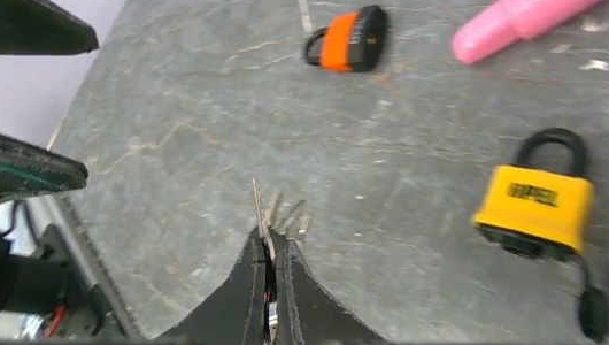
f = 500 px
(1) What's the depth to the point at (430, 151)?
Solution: 319 mm
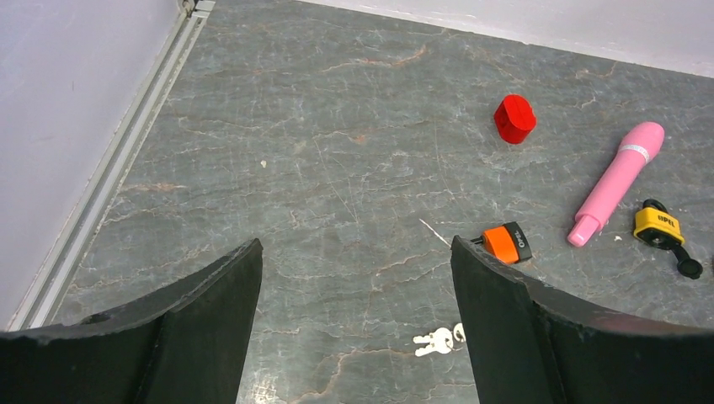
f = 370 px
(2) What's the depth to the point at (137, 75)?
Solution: 522 mm
